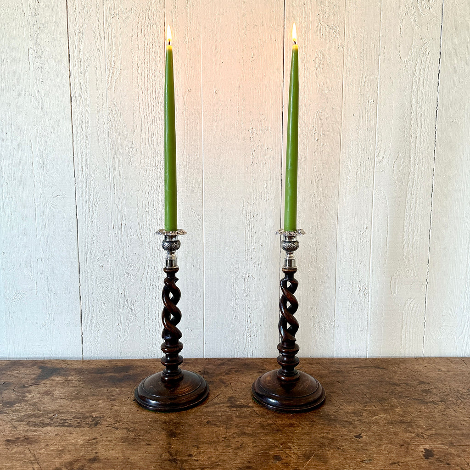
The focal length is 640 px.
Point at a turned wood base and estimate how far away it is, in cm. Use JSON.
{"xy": [171, 393], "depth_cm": 95.3}
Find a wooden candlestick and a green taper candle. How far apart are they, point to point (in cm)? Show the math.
Wooden candlestick: at (288, 377), depth ≈ 97.3 cm
Green taper candle: at (292, 141), depth ≈ 95.2 cm
Difference across the image ≈ 35.8 cm
Depth difference = 97.3 - 95.2 = 2.1 cm
Total distance = √(difference across the image² + depth difference²) = √(35.8² + 2.1²) = 35.9 cm
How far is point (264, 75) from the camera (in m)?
1.074
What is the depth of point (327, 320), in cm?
113.3
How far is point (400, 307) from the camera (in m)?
1.131
